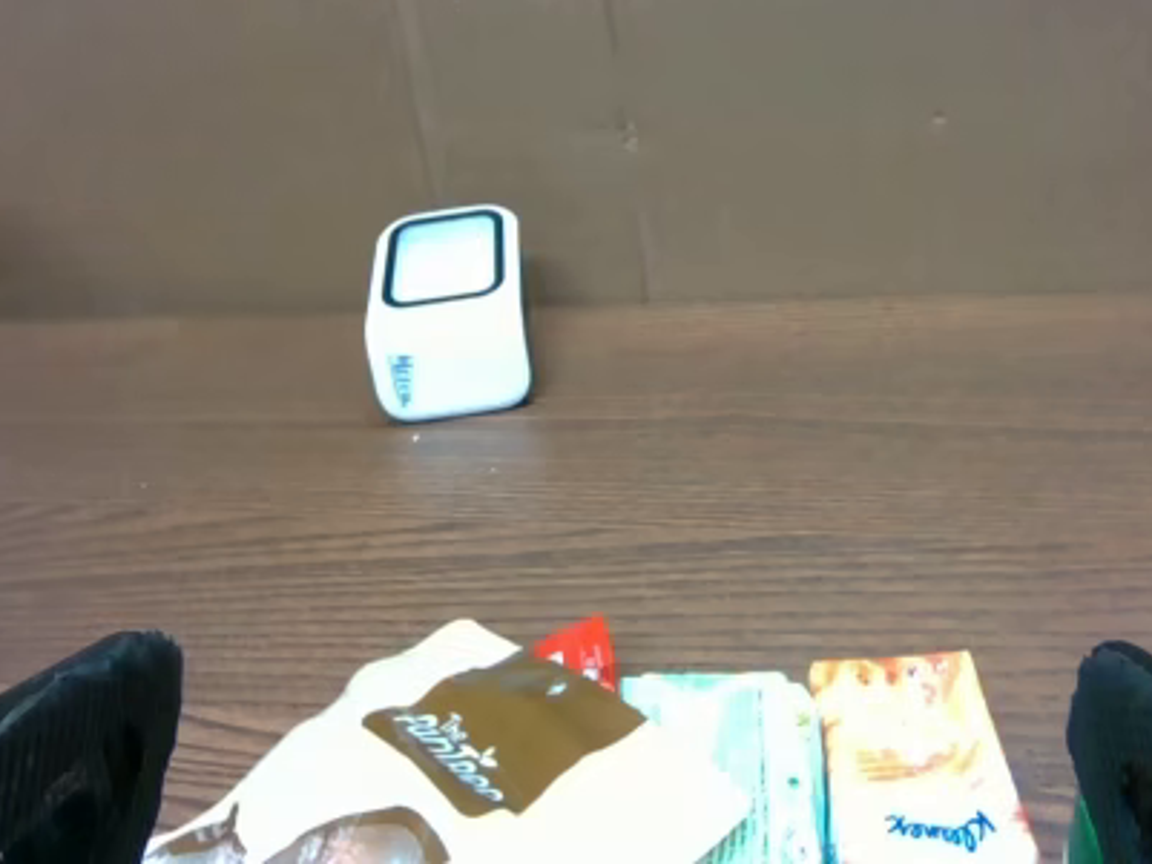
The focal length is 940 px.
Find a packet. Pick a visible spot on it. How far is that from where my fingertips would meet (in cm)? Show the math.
Where the fingertips would meet: pixel (627, 685), depth ≈ 9.5 cm
Packet: pixel (920, 782), depth ≈ 25.8 cm
Forward = object depth - fingertip depth = 25.8 - 9.5 = 16.3 cm
Right of the fingertips ≈ 8.1 cm
Down from the fingertips ≈ 8.8 cm
Straight-line distance = sqrt(forward^2 + right^2 + down^2) = sqrt(16.3^2 + 8.1^2 + 8.8^2) = 20.2 cm
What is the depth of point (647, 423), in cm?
50.5
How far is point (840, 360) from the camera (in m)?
0.538
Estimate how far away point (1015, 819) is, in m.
0.244
